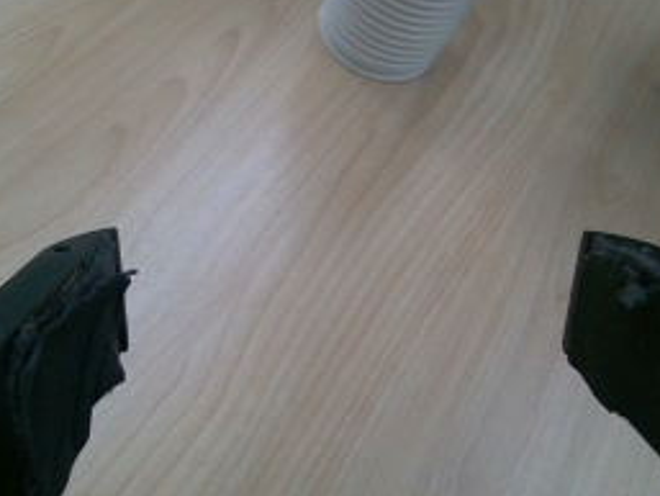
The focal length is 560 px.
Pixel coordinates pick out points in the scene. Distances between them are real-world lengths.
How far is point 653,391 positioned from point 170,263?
19.4 centimetres

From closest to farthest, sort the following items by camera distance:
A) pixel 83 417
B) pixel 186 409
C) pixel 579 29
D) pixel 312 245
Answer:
pixel 83 417, pixel 186 409, pixel 312 245, pixel 579 29

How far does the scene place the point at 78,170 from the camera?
242 mm

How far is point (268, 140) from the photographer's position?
28.0 cm

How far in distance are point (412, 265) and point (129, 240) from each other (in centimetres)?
13.2

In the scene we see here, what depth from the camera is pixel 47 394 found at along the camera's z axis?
69mm

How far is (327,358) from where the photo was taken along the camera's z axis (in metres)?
0.240

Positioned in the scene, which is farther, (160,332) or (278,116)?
(278,116)

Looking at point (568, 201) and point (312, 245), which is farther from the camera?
point (568, 201)

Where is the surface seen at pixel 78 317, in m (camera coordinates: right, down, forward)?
(-0.035, 0.010, 0.076)

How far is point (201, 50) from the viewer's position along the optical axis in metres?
0.292

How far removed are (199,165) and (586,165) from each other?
0.227 m

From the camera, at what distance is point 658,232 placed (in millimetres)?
334

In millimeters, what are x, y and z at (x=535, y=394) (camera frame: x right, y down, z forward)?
(94, 68, 263)

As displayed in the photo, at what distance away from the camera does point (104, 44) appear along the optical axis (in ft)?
0.902

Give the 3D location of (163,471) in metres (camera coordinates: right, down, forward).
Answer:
(-0.062, 0.083, 0.202)

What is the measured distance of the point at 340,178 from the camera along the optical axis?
0.283 metres

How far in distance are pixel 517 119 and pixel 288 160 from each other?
0.487 ft

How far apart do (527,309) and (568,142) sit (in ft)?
0.395

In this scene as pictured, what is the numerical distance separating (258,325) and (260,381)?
0.024m

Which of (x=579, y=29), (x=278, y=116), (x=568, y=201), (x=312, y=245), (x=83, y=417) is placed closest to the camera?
(x=83, y=417)

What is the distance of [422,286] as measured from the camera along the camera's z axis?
270 millimetres
